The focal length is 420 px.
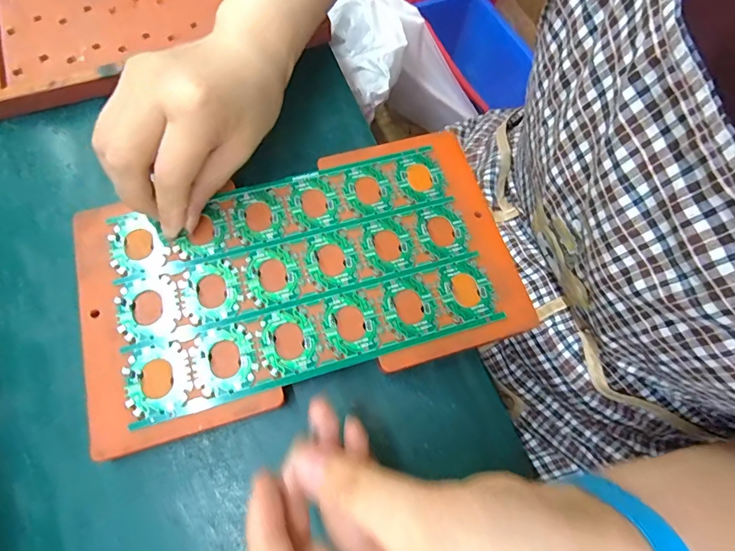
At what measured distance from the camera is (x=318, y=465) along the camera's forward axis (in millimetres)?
157

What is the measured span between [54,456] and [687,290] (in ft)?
0.977

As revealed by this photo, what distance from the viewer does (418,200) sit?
0.260m

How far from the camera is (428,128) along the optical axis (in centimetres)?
104.8

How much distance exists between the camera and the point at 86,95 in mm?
282

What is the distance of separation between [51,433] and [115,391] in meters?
0.035

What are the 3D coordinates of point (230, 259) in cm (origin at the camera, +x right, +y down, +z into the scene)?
(-7.8, -0.9, 24.0)

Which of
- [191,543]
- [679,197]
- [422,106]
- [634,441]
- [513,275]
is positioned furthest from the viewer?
[422,106]

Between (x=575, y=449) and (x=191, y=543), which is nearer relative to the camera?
(x=191, y=543)

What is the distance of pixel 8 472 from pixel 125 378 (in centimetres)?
6.5

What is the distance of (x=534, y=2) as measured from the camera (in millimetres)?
1045

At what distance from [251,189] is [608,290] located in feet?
0.680

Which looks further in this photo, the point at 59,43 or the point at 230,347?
the point at 59,43

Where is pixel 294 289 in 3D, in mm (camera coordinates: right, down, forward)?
(-41, 8, 236)

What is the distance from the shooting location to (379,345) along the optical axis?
0.228 m

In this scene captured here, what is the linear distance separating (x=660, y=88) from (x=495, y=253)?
4.44 inches

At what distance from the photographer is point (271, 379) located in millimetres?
218

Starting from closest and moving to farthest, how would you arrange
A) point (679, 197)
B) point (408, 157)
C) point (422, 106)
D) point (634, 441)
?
point (679, 197), point (408, 157), point (634, 441), point (422, 106)

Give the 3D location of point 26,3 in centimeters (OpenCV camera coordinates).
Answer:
(-24.5, -19.5, 30.0)

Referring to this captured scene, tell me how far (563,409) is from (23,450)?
13.33 inches

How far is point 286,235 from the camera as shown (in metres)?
0.248

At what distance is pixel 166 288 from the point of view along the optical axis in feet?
0.761

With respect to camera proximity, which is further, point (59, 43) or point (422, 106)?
point (422, 106)
